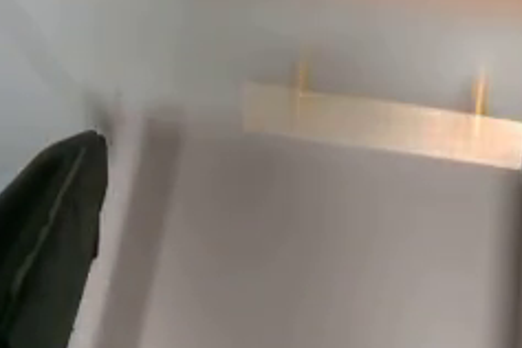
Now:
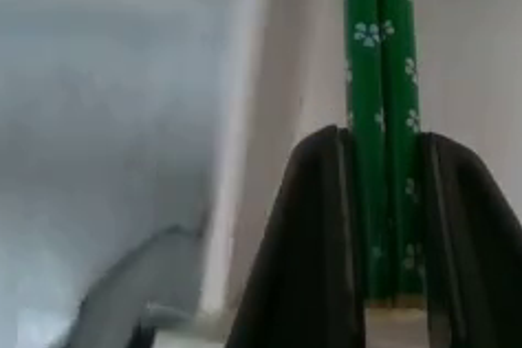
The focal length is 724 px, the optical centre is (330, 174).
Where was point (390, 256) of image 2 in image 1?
moved
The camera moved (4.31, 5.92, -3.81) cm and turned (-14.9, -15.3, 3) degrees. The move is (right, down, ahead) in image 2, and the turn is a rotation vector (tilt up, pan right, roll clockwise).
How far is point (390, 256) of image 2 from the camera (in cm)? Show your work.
Same point in image 1: it moved, so can't triangulate
Depth by eye ≈ 13.5 cm
